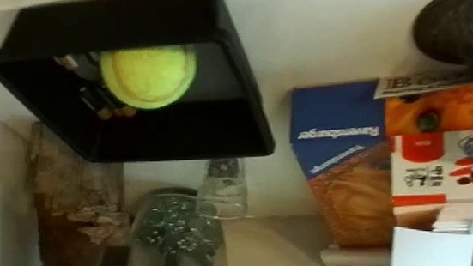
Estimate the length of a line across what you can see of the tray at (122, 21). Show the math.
Physical size ≈ 17.2 cm
Opposite edges: (15, 97), (251, 67)
Size in the image = √((251 - 15)² + (97 - 67)²) = 238 px
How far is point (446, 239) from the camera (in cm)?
44.2
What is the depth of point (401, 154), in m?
0.432
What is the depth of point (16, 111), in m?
0.583
